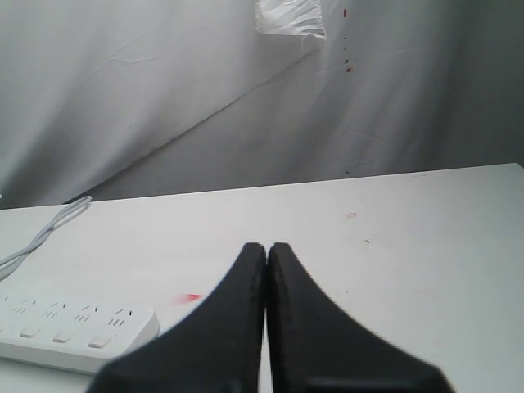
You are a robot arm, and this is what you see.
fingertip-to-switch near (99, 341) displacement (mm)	left 147, down 195, forward 198
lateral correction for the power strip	left
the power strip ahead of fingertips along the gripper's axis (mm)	212
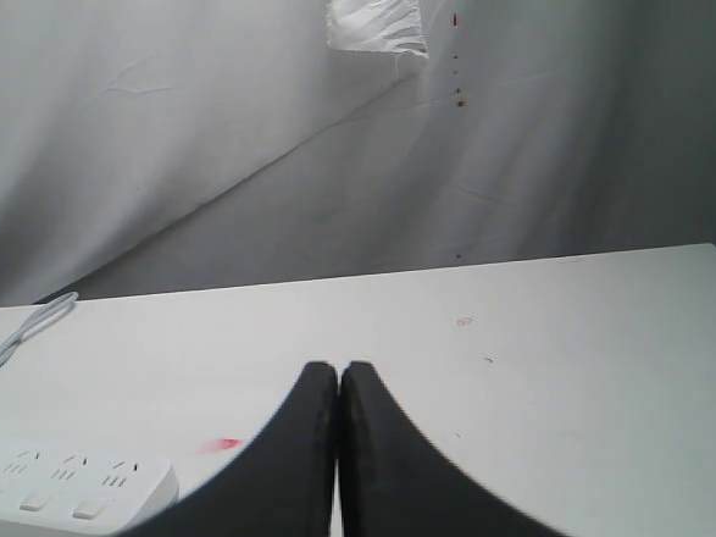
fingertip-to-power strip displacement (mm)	left 179, down 200, forward 213
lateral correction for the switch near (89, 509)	left
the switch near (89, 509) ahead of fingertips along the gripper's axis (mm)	198
